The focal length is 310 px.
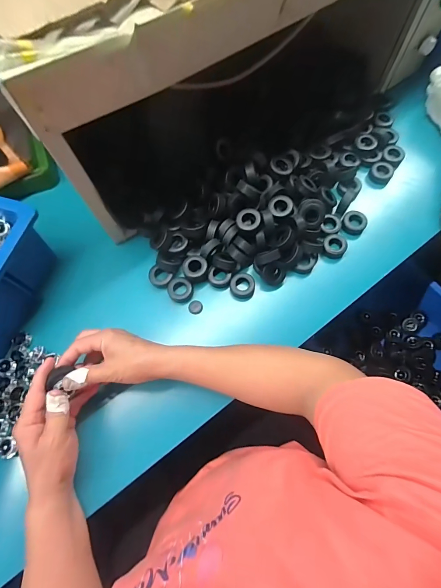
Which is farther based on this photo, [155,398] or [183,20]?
[155,398]

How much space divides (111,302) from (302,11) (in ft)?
1.617

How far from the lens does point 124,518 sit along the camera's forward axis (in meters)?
0.524

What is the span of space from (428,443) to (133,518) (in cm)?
49.5

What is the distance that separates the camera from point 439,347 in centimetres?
72.7

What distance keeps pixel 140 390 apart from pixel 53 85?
1.239 ft

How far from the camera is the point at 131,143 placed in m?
0.525

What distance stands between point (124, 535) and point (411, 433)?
1.632ft

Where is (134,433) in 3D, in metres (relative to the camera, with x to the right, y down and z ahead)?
(-0.120, 0.197, 0.441)

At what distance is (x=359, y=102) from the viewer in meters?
0.551

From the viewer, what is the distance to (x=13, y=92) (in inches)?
10.60

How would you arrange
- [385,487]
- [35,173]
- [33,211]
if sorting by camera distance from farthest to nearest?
[35,173] > [33,211] > [385,487]

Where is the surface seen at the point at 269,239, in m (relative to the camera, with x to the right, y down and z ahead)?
(0.077, -0.085, 0.489)

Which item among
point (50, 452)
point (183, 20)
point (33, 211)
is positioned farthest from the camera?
point (33, 211)

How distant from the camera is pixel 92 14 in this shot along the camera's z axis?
11.28 inches

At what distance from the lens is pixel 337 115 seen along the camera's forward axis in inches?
21.57

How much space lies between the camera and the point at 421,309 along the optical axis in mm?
773

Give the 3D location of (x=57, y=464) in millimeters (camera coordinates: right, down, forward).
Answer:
(-182, 191, 352)

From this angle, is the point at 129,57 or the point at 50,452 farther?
the point at 50,452

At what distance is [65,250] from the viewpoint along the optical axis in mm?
561

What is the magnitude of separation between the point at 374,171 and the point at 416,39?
253 millimetres

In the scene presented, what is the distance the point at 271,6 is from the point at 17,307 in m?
0.505

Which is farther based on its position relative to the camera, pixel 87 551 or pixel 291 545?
pixel 87 551
